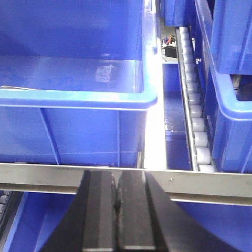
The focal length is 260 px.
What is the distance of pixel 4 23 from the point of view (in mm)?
571

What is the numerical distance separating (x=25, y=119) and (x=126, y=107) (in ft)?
0.469

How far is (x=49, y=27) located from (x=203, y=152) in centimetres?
42.6

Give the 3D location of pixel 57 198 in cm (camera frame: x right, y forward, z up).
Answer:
(-24.4, 92.1, -25.7)

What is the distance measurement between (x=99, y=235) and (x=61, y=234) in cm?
1.1

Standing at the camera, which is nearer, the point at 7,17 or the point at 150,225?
the point at 150,225

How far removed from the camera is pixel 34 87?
57.1cm

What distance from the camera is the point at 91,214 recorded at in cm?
8.6

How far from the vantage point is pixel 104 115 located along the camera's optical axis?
33.9 cm

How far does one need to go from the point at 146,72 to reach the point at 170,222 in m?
0.280

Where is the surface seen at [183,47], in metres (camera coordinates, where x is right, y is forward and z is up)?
(0.151, 0.687, 0.206)

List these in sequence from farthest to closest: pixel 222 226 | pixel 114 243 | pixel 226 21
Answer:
pixel 222 226, pixel 226 21, pixel 114 243

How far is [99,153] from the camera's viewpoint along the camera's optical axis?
1.357ft

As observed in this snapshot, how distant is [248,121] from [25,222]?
70.2 centimetres

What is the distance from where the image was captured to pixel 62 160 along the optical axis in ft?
1.431

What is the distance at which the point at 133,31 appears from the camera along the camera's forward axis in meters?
0.576

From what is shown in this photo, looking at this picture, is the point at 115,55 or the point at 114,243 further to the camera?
the point at 115,55

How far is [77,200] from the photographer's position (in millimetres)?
93

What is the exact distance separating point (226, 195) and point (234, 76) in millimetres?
207

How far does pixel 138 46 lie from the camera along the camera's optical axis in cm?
54.7

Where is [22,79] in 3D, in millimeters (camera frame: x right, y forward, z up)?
(-237, 584, 106)

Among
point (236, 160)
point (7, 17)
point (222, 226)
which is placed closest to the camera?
point (236, 160)

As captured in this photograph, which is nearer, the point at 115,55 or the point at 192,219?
the point at 192,219
